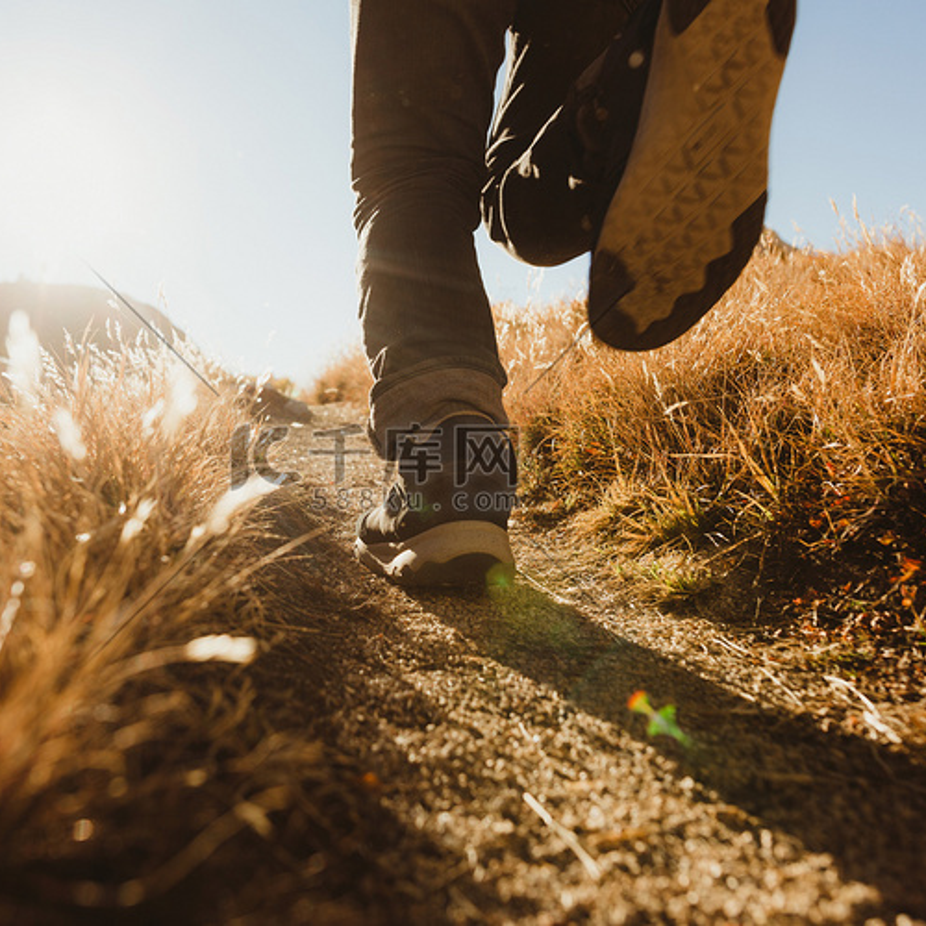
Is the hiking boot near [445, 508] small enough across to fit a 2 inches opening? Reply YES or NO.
NO.

